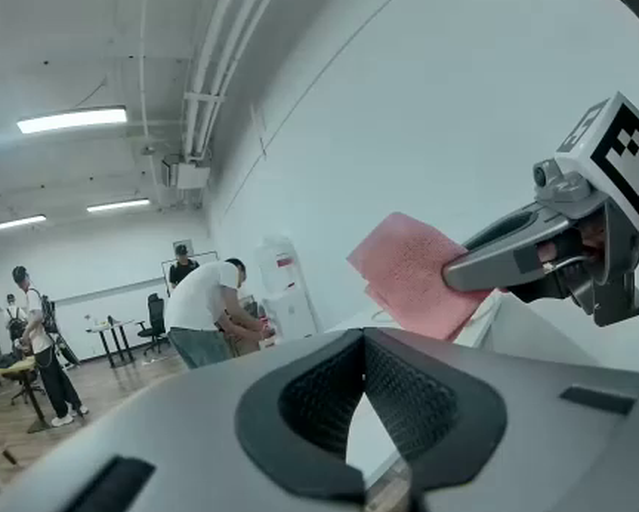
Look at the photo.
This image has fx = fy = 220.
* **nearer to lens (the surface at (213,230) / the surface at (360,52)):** the surface at (360,52)
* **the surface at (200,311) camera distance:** 4.6 ft
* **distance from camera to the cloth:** 0.6 ft
